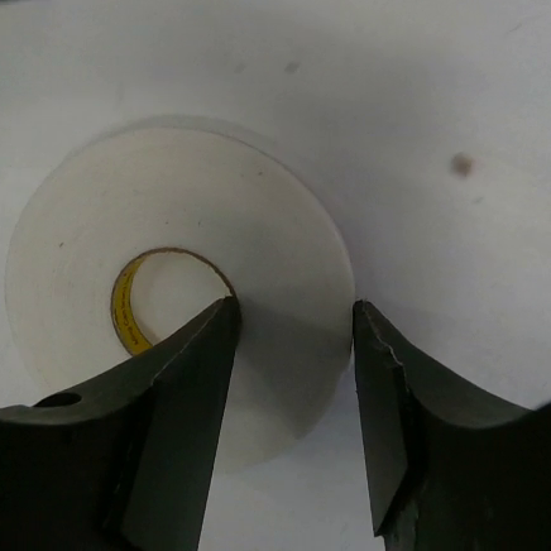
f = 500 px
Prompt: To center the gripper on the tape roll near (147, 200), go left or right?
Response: Left.

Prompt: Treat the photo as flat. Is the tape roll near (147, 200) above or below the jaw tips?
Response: Above.

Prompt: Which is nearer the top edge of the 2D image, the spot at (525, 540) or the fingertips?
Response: The fingertips.

